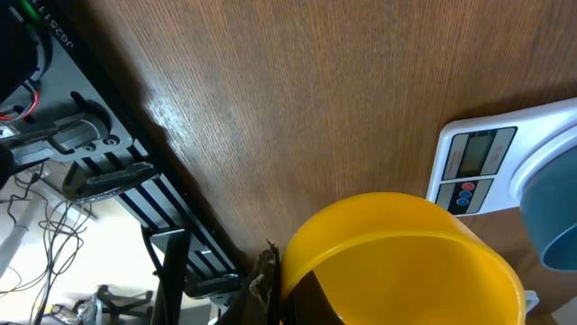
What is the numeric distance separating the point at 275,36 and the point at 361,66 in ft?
0.233

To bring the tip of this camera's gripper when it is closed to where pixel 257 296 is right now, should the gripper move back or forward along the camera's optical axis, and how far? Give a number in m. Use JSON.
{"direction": "back", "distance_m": 0.031}

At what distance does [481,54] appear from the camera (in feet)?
0.761

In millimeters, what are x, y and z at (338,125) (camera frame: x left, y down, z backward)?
(-45, -34, -268)

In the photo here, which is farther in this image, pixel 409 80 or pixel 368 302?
pixel 409 80

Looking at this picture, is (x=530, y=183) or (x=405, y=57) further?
(x=530, y=183)

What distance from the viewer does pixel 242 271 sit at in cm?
43.2

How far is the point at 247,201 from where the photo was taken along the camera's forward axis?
33.3cm

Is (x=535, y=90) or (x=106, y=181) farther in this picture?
(x=535, y=90)

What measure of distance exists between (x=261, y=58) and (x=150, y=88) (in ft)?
0.288

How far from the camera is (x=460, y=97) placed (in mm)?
259

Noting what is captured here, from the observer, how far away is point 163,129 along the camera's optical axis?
250mm

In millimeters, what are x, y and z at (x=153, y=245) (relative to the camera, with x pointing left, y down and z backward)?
(152, 92, -327)

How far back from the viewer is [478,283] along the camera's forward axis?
3.59 inches

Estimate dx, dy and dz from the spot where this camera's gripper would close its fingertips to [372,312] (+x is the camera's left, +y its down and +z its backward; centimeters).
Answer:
(-3.2, 2.1, -1.1)

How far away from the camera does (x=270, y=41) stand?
207mm

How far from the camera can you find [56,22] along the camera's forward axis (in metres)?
0.163

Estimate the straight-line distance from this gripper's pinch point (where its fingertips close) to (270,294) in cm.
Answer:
3.0

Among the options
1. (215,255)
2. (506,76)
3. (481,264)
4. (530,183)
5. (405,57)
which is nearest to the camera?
(481,264)

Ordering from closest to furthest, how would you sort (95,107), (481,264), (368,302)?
(481,264), (368,302), (95,107)

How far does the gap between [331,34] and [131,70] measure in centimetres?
14.7

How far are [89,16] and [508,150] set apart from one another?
36.5 centimetres

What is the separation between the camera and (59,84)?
0.182 m

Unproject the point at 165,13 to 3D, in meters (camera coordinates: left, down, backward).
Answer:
(0.079, -0.096, -0.187)

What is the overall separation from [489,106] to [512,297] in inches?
9.54

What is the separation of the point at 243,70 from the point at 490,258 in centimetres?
19.3

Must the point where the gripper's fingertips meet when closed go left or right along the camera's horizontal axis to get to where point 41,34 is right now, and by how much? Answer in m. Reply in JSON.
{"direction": "left", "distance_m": 0.132}
